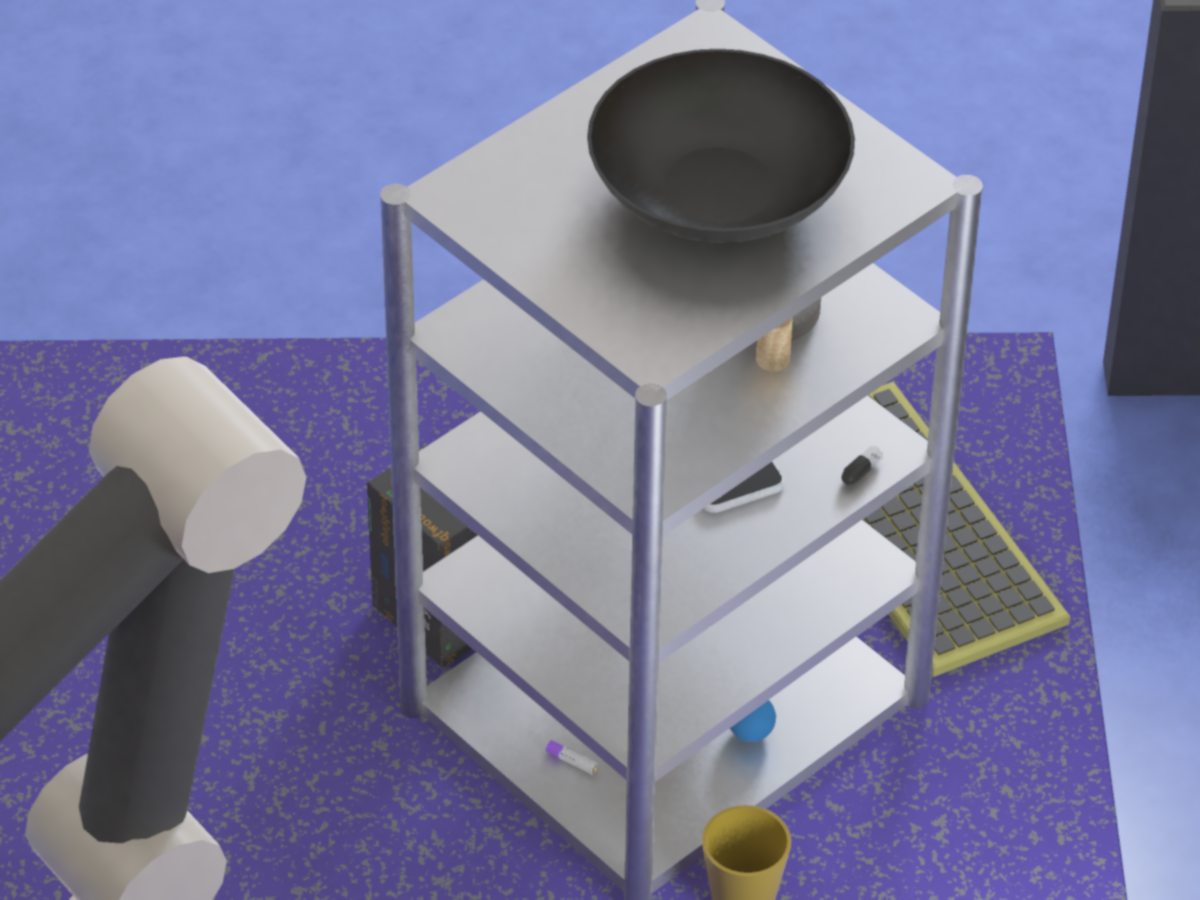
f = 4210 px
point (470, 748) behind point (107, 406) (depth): 1.6 feet
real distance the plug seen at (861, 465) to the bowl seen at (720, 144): 1.0 feet
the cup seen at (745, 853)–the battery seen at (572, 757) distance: 0.5 feet
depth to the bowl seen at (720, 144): 10.0 feet
